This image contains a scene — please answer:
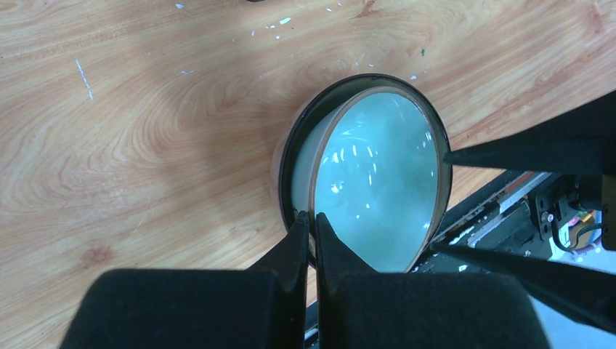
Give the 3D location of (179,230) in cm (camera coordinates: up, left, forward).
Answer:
(-3.5, 8.9, 20.8)

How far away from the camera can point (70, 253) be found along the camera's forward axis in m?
0.18

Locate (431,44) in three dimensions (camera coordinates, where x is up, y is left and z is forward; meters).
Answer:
(0.122, -0.108, 0.285)

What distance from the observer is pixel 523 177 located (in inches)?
14.83

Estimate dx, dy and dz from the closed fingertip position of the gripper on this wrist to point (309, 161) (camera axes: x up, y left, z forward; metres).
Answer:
(0.027, 0.001, 0.005)

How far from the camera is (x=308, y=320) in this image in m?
0.06

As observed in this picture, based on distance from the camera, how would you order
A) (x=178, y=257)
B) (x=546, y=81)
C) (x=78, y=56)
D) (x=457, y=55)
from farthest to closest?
(x=546, y=81)
(x=457, y=55)
(x=178, y=257)
(x=78, y=56)

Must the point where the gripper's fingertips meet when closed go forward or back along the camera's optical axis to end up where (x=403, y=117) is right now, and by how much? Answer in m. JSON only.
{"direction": "forward", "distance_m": 0.049}

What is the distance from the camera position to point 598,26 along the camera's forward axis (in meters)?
0.41

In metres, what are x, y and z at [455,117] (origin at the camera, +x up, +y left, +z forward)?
(0.060, -0.141, 0.309)

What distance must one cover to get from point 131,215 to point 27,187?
53 mm

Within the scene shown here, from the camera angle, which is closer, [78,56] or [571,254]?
[78,56]

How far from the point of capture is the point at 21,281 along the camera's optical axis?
0.17 m

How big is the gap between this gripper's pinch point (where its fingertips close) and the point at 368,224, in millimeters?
77

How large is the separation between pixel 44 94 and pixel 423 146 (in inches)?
8.87

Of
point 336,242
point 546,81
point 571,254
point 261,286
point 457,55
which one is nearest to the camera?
point 261,286

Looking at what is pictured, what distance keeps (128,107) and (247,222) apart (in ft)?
0.35

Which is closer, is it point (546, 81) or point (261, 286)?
point (261, 286)

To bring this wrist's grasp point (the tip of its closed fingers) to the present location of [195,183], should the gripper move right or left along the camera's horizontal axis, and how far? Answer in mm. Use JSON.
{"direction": "left", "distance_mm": 78}

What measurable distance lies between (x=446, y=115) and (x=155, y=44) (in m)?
0.25

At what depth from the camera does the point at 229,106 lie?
0.21 meters

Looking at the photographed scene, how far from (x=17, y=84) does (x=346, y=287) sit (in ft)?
0.70

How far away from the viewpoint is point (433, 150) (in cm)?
20.8

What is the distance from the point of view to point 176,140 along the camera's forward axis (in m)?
0.20

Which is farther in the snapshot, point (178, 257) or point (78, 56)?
point (178, 257)

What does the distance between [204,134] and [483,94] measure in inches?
11.04

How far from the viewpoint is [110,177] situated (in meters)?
0.19
